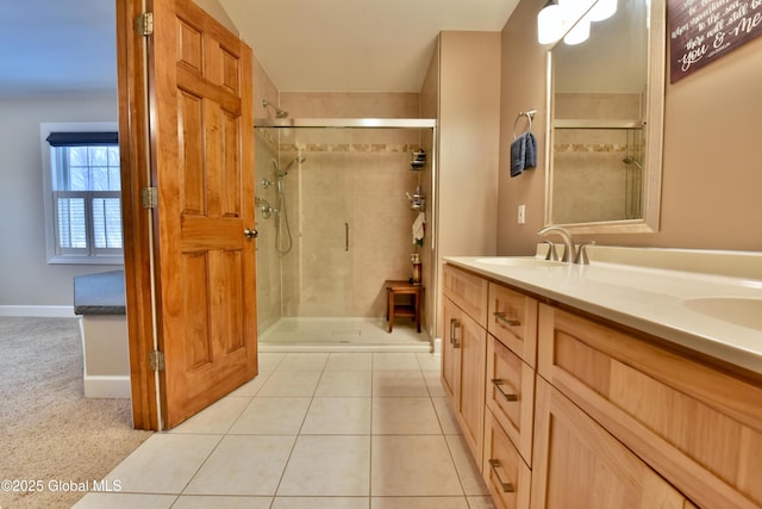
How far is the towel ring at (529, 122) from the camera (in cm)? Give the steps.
Edge pixels: (536, 110), (513, 138)
Real span ≈ 22.7 cm
Span in the image = √((536 - 513)² + (138 - 110)²) = 36 px
Focal length ≈ 290 px
Distance = focal length × real span / span in the image = 290 × 22.7 / 36 = 182.9 cm
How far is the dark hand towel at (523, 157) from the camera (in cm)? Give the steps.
Edge pixels: (522, 133), (522, 173)
Real span ≈ 23.5 cm
Span in the image = 173 - 133 = 40 px
Distance = focal length × real span / span in the image = 290 × 23.5 / 40 = 170.4 cm
